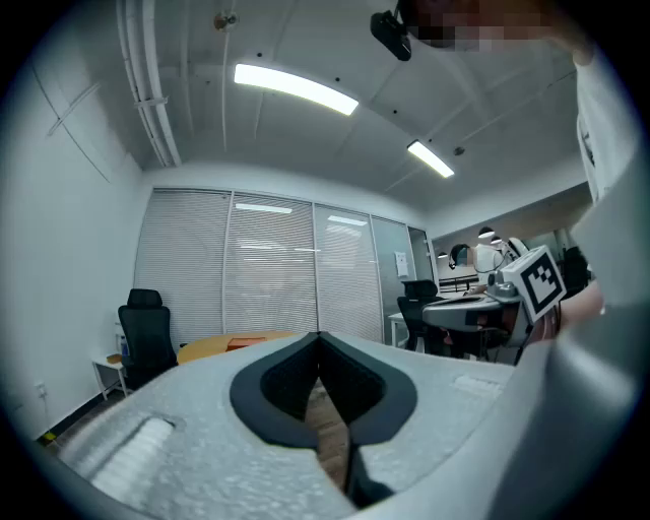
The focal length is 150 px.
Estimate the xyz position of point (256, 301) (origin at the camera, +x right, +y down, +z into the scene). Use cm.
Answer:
(-75.7, 48.6, 160.6)

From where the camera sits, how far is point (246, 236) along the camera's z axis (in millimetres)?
1700

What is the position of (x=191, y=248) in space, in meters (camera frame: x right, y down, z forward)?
(-1.479, -0.108, 1.399)

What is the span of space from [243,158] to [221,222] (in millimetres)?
1061

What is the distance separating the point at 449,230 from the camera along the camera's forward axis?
10.286 ft

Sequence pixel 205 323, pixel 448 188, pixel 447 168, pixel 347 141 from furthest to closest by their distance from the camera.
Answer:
pixel 448 188 → pixel 347 141 → pixel 447 168 → pixel 205 323

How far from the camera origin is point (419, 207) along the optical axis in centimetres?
366.6

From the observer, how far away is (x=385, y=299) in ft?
7.975

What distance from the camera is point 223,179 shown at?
1691 millimetres

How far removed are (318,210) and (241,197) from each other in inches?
42.87

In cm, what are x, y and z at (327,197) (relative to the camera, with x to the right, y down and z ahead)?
(5.8, -96.9, 235.4)

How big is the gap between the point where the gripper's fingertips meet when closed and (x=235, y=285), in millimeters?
1753

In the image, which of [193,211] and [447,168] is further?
[447,168]

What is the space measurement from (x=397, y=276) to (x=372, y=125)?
8.897 ft

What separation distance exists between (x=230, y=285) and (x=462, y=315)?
1.836 metres

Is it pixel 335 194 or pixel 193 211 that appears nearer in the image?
pixel 193 211

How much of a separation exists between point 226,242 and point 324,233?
1.279 metres

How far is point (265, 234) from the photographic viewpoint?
71.23 inches

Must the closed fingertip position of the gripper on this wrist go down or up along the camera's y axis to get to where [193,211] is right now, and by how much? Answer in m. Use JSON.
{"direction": "up", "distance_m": 0.607}

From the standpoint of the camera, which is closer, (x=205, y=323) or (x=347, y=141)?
(x=205, y=323)

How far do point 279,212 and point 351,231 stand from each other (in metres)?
1.146

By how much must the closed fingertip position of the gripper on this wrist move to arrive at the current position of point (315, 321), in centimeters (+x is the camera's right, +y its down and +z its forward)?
(-11.6, 75.1, 174.1)

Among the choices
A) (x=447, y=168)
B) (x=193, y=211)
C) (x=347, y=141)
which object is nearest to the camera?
(x=193, y=211)

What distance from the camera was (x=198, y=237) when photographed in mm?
1455

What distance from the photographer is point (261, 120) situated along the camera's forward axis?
1856mm

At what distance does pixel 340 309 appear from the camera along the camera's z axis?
2030 mm

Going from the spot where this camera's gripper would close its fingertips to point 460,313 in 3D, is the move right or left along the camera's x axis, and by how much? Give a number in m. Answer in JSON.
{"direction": "right", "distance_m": 0.152}
